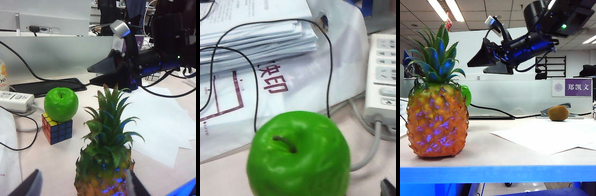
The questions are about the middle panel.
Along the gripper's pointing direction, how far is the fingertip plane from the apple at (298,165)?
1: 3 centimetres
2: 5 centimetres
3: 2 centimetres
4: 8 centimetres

2

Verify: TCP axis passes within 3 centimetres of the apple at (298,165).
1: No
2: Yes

1

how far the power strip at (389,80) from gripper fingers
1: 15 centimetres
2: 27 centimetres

2

